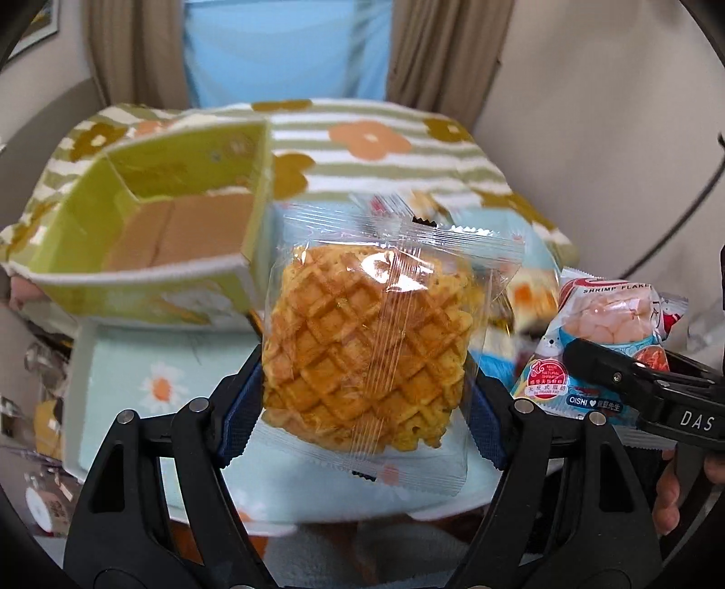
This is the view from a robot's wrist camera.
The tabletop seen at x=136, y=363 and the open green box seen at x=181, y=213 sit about 0.232 metres from each other.
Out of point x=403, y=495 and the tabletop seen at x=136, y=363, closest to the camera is point x=403, y=495.
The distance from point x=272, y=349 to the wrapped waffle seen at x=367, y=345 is 0.036 metres.
